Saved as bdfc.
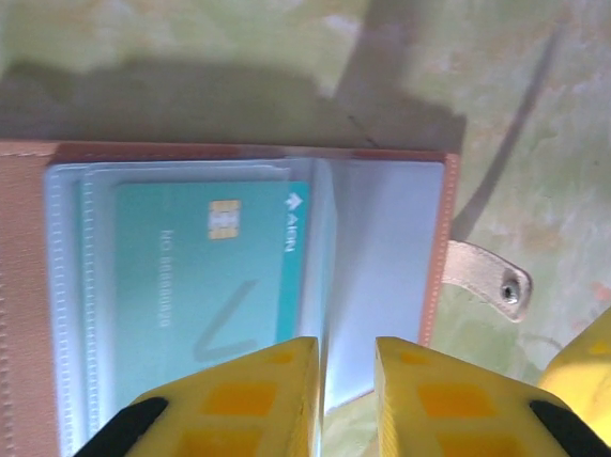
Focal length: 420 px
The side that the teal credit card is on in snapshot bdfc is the left.
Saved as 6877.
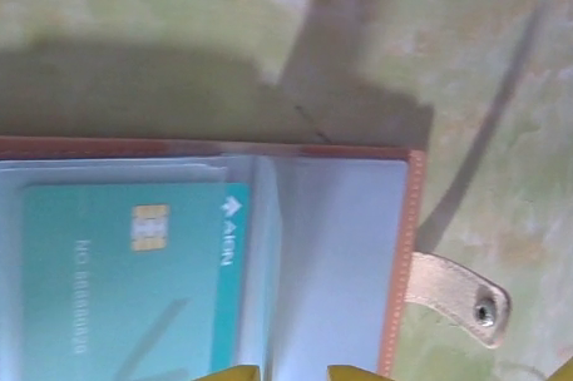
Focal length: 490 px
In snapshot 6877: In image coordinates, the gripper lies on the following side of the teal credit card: right.
